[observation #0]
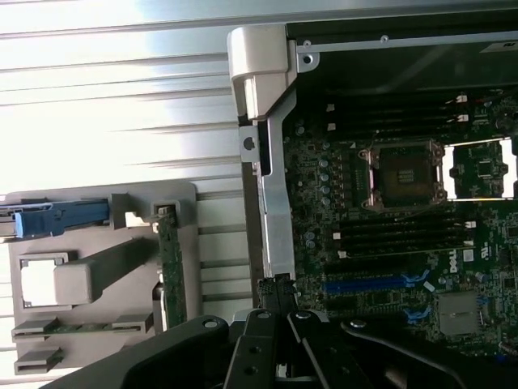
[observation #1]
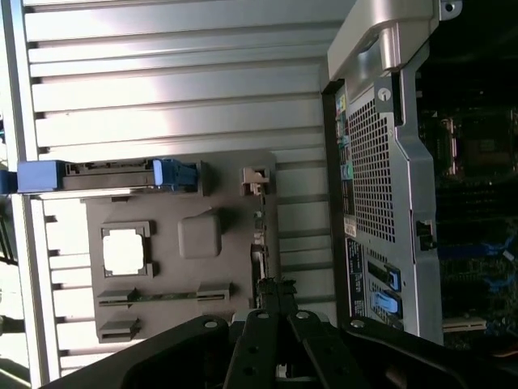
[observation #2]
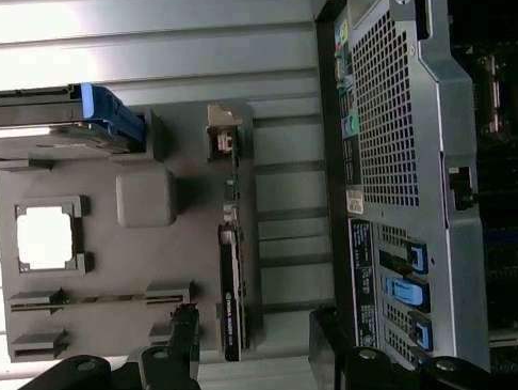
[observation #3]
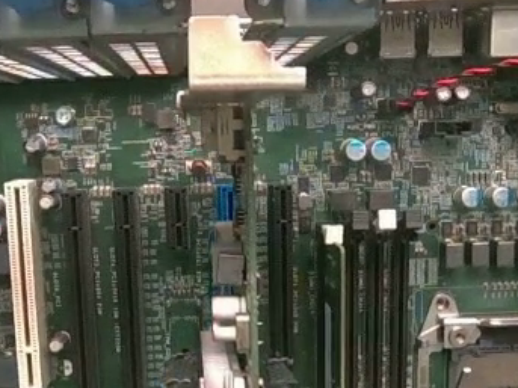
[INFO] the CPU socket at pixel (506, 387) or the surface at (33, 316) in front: surface at (33, 316)
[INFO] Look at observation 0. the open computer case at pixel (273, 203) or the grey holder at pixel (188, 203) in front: open computer case
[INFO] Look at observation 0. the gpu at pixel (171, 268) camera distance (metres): 0.31
